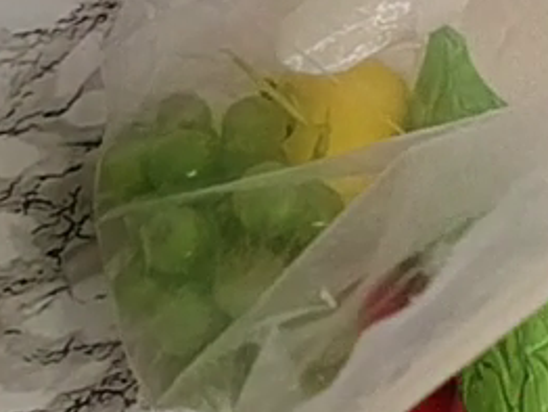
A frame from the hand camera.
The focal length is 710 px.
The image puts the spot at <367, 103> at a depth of 22.4 cm.
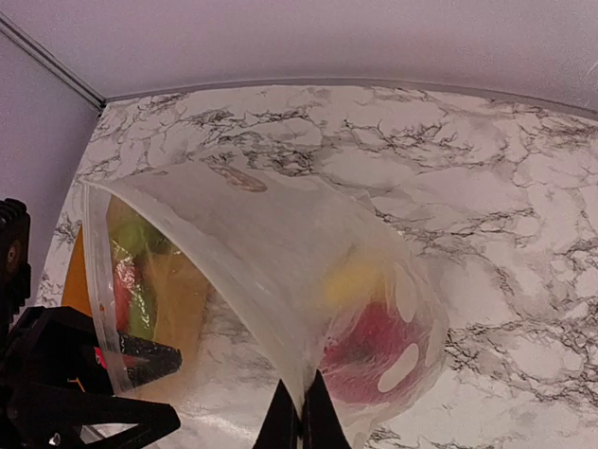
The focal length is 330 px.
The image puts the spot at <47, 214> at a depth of 66.9 cm.
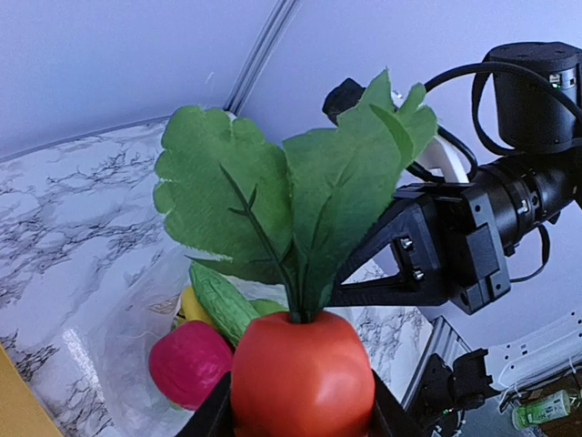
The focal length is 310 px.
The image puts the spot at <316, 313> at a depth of 8.2 cm.
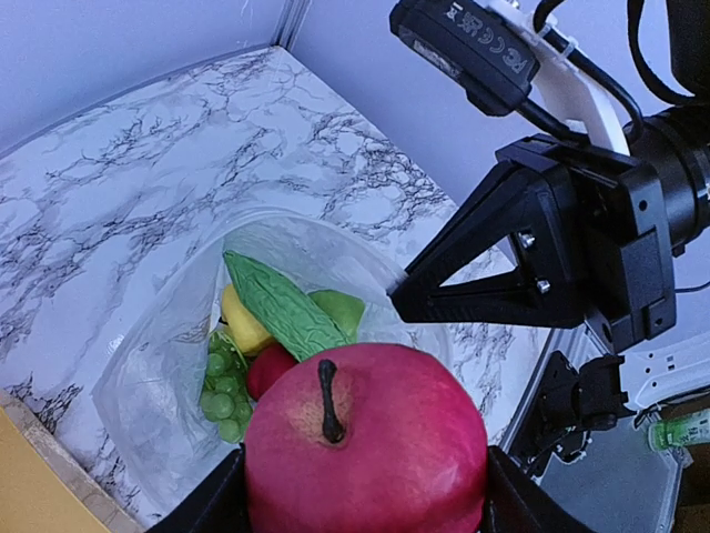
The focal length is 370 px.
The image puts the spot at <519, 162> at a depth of 13.7 cm.
